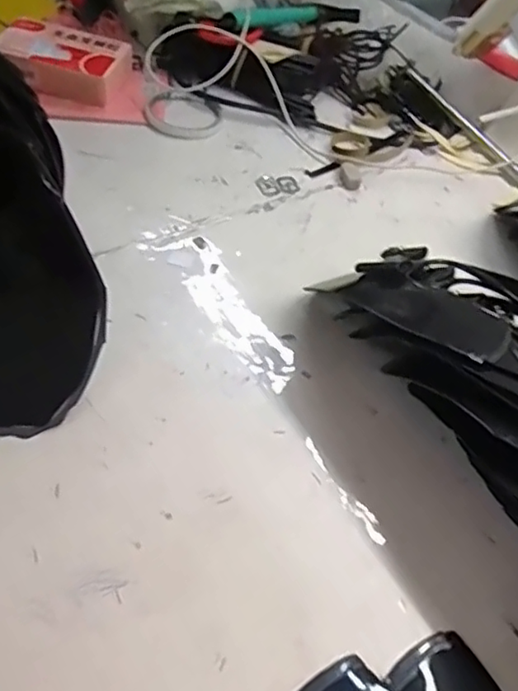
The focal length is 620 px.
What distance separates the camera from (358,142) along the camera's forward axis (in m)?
0.664

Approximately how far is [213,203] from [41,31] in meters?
0.317

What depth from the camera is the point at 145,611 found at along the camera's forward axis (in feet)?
1.183

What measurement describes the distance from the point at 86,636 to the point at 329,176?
467 millimetres

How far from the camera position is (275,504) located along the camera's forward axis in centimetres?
40.9

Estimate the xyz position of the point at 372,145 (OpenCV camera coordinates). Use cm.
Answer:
(12.5, -22.0, 66.1)

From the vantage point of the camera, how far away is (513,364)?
370 millimetres

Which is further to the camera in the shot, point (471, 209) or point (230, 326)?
point (471, 209)

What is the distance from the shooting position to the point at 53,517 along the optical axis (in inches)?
15.07

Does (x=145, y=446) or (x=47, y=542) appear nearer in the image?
(x=47, y=542)

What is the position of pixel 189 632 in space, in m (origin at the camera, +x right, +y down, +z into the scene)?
(-0.038, 0.157, 0.357)

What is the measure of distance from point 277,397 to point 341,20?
568 mm

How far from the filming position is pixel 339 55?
0.712m

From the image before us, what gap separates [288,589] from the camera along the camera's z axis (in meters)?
0.378

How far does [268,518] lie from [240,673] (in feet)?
0.286

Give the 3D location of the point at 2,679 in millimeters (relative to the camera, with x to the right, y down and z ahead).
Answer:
(-130, 168, 329)

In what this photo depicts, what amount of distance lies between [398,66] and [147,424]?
0.596m

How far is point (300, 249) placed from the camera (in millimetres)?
559

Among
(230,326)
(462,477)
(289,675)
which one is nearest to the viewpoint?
(289,675)

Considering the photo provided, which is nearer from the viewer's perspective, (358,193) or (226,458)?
(226,458)

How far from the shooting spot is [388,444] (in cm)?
44.4

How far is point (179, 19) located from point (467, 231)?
0.407 metres

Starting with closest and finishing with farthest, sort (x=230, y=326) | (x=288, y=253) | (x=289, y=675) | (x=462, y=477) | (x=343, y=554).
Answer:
(x=289, y=675)
(x=343, y=554)
(x=462, y=477)
(x=230, y=326)
(x=288, y=253)
